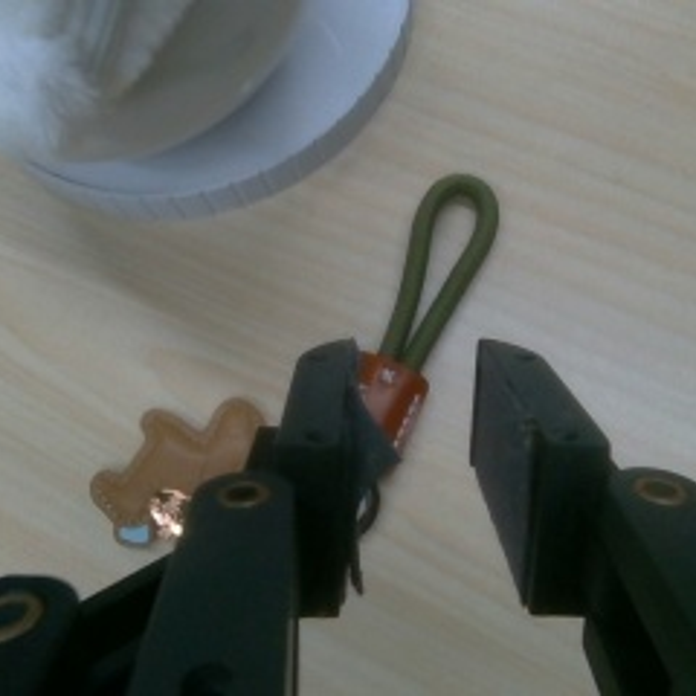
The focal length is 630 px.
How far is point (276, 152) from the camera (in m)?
0.207
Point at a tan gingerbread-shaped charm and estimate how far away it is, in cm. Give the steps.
Pixel: (187, 456)
Edge pixels: (113, 525), (233, 399)
Apparent size = sqrt((233 - 113)**2 + (525 - 399)**2) = 174 px
True size ~ 5.5 cm
Depth = focal length * true size / apparent size = 630 * 5.5 / 174 = 19.9 cm
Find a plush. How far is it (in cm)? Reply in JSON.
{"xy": [18, 65], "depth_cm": 10.6}
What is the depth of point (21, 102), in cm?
10.8
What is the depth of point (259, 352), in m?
0.209
